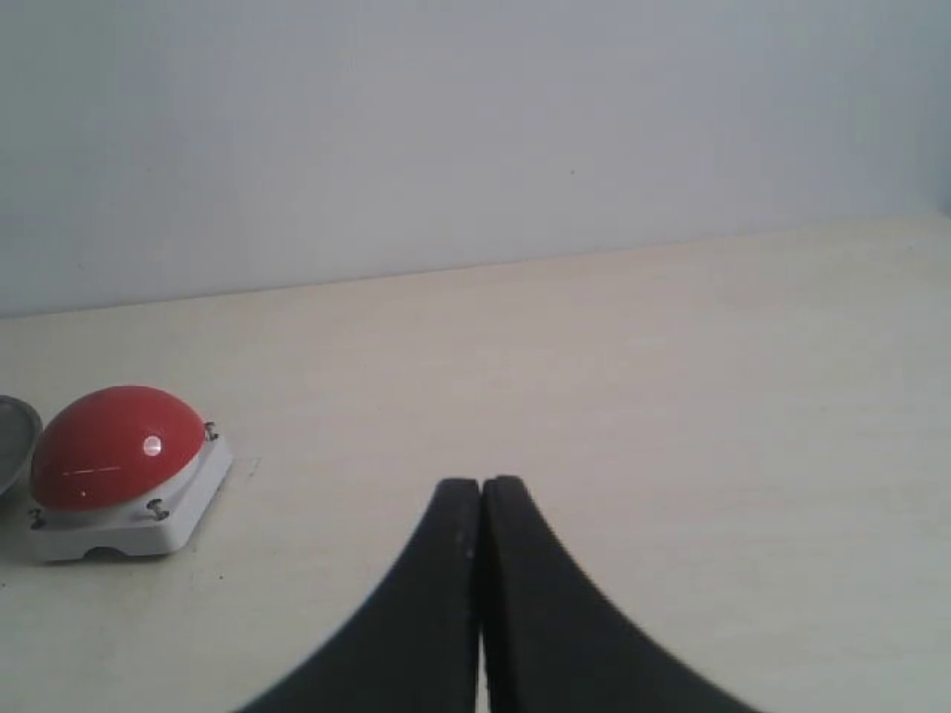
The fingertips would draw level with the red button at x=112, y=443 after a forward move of 24.3 centimetres.
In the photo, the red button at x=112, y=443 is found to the left of the gripper.
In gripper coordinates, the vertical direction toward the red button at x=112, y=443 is down.
